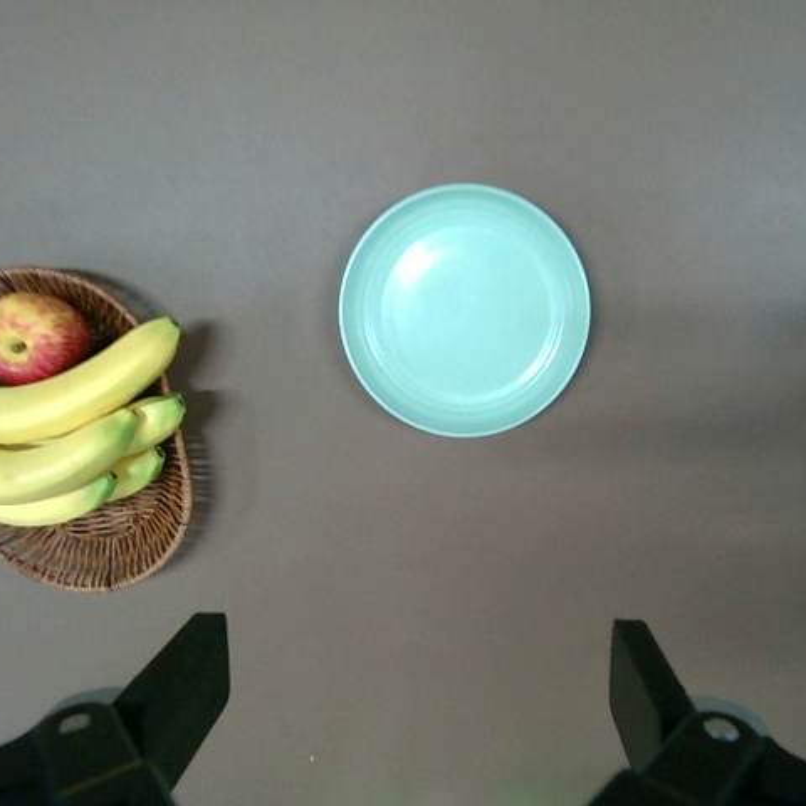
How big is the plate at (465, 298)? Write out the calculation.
True span ≈ 19.7 cm
Edge pixels: (465, 185), (465, 435)
Apparent span = 435 − 185 = 250 px
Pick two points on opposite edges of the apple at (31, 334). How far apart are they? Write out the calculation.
True span ≈ 6.6 cm
Edge pixels: (31, 293), (31, 382)
Apparent span = 382 − 293 = 89 px
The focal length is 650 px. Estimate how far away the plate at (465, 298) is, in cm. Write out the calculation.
Distance = focal length × true span ÷ apparent span = 650 × 19.7 ÷ 250 = 51.2 cm
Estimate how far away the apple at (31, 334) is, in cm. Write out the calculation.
Distance = focal length × true span ÷ apparent span = 650 × 6.6 ÷ 89 = 48.2 cm
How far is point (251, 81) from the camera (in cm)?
50.0
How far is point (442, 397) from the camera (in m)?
0.543
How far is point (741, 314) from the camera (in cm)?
53.4
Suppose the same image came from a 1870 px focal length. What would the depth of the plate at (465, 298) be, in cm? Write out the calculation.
Distance = focal length × true span ÷ apparent span = 1870 × 19.7 ÷ 250 = 147.4 cm
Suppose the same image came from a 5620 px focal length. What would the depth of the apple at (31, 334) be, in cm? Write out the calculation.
Distance = focal length × true span ÷ apparent span = 5620 × 6.6 ÷ 89 = 416.8 cm
